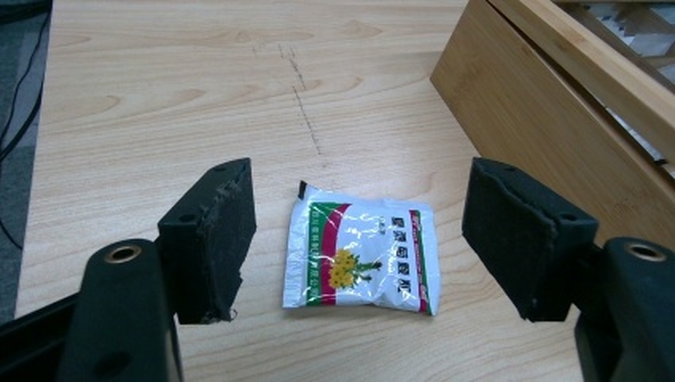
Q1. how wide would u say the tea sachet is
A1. 8.1 cm

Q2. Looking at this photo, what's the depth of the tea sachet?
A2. 17.6 cm

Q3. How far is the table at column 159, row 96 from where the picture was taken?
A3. 22.1 cm

